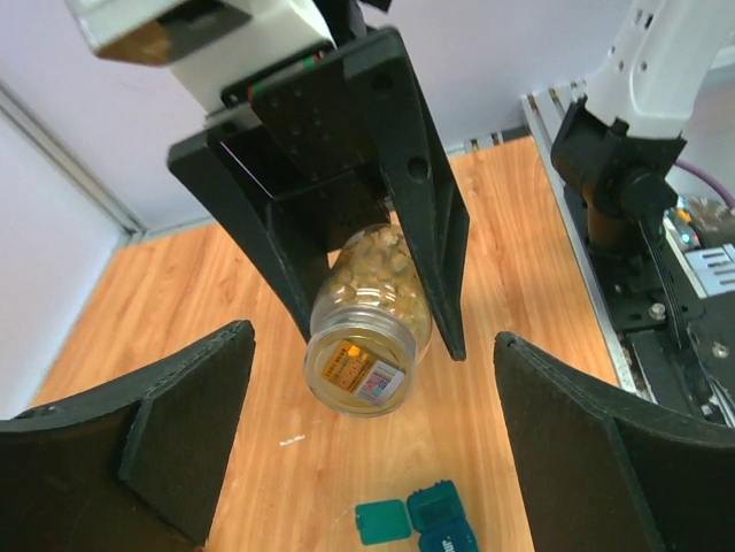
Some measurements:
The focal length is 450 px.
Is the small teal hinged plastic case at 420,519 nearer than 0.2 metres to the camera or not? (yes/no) no
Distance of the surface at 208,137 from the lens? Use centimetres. 16.9
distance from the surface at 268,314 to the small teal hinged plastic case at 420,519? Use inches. 12.2
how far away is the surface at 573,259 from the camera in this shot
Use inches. 17.8
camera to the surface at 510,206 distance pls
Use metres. 0.528
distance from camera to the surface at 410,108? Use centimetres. 15.7
